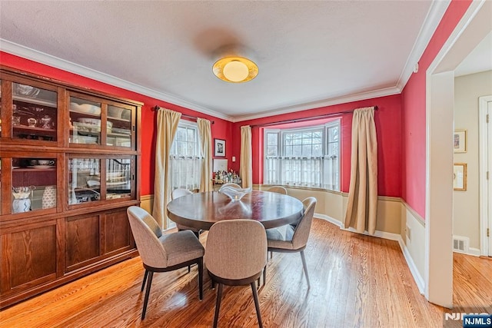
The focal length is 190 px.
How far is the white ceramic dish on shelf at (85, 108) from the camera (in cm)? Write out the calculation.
Opposite edges: (69, 106), (101, 111)
True size ≈ 35.4 cm
Size in the image = √((101 - 69)² + (111 - 106)²) = 32 px
Distance from the camera = focal length × true size / size in the image = 190 × 35.4 / 32 = 210.2 cm
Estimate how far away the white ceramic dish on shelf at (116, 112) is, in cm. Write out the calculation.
Opposite edges: (107, 110), (122, 113)
True size ≈ 20.3 cm
Size in the image = √((122 - 107)² + (113 - 110)²) = 15 px
Distance from the camera = focal length × true size / size in the image = 190 × 20.3 / 15 = 257.1 cm
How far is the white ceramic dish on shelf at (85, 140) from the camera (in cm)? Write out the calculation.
Opposite edges: (70, 139), (98, 140)
True size ≈ 30.8 cm
Size in the image = √((98 - 70)² + (140 - 139)²) = 28 px
Distance from the camera = focal length × true size / size in the image = 190 × 30.8 / 28 = 209.0 cm
